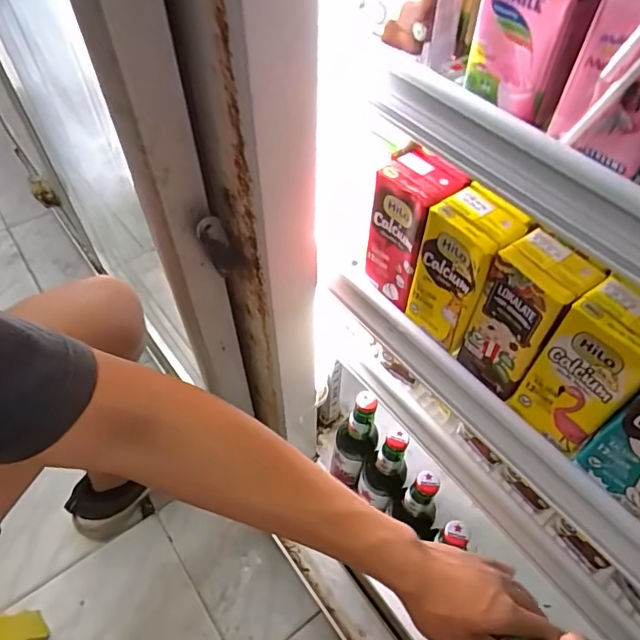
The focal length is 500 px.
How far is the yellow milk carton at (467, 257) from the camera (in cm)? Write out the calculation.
Endpoints: (494, 192), (416, 324)
Physical size ≈ 10.8 cm
Size in pixels = √((494 − 416)² + (324 − 192)²) = 153 px
Depth = focal length × physical size ÷ size in pixels = 500 × 10.8 ÷ 153 = 35.3 cm
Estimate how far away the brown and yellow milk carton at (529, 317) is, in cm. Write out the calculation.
Endpoints: (567, 246), (467, 370)
Physical size ≈ 10.5 cm
Size in pixels = √((567 − 467)² + (370 − 246)²) = 159 px
Depth = focal length × physical size ÷ size in pixels = 500 × 10.5 ÷ 159 = 33.0 cm
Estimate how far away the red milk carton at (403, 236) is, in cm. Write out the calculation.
Endpoints: (437, 155), (372, 281)
Physical size ≈ 10.7 cm
Size in pixels = √((437 − 372)² + (281 − 155)²) = 142 px
Depth = focal length × physical size ÷ size in pixels = 500 × 10.7 ÷ 142 = 37.7 cm
